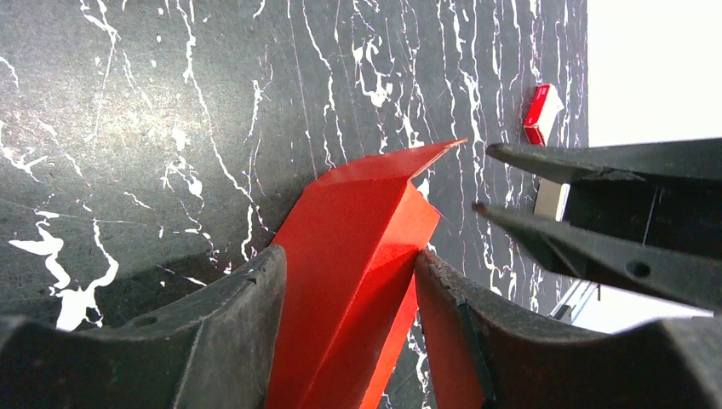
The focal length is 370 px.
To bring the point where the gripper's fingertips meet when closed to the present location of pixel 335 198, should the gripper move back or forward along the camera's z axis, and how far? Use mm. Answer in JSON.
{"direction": "forward", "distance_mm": 22}

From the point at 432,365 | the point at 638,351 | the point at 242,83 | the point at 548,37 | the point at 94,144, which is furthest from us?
the point at 548,37

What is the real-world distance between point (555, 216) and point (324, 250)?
0.380 meters

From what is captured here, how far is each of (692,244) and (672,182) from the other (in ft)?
0.107

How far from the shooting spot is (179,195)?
158 millimetres

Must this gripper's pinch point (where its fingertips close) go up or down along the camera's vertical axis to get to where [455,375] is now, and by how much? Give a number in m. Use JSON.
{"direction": "down", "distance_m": 0.022}

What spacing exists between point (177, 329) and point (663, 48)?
74.7 centimetres

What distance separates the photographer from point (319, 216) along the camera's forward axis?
170mm

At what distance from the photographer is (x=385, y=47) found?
24.6 cm

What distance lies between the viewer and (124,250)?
0.144 metres

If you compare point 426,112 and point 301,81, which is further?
point 426,112

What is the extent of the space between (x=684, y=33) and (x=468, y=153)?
477mm

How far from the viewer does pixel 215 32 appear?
165 millimetres

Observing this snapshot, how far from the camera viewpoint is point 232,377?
0.084 metres

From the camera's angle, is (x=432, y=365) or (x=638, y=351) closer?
(x=638, y=351)

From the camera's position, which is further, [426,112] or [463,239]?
[463,239]

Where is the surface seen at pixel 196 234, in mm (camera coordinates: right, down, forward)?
(-71, 12, 164)

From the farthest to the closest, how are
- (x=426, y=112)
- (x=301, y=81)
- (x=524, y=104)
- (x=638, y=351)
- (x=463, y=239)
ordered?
1. (x=524, y=104)
2. (x=463, y=239)
3. (x=426, y=112)
4. (x=301, y=81)
5. (x=638, y=351)

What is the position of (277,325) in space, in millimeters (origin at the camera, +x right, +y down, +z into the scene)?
(-27, 41, 129)

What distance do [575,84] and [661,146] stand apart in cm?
44.0

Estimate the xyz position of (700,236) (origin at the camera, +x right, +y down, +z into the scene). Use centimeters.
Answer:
(16.9, 1.4, 17.7)

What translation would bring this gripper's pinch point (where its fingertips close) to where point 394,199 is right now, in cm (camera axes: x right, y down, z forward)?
(1.8, -2.1, -0.7)

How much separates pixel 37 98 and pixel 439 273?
14.5 cm

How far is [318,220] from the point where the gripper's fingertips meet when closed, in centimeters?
2.7

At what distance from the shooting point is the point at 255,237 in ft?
0.607

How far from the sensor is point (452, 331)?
3.50 inches

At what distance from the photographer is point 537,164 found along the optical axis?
0.656 feet
